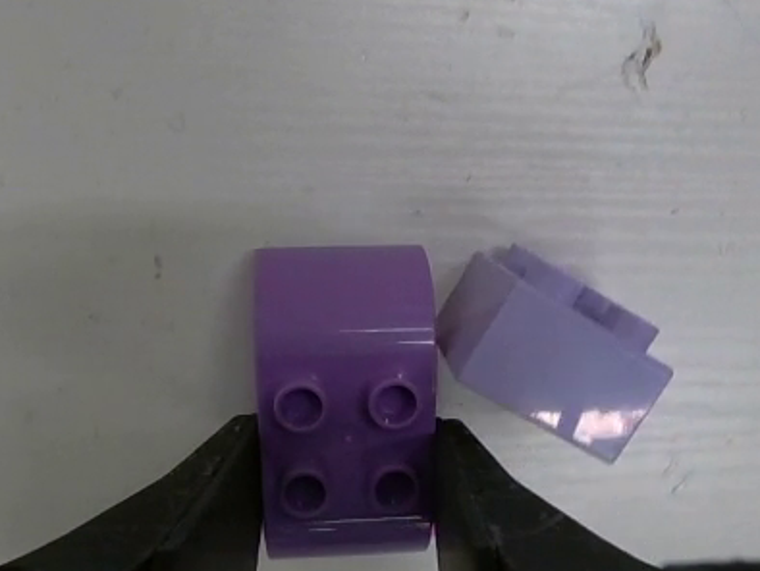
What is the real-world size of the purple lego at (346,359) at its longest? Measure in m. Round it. Approximately 0.06 m.
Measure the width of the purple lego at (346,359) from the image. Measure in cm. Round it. Approximately 3 cm.
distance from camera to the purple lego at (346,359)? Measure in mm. Approximately 130 mm.
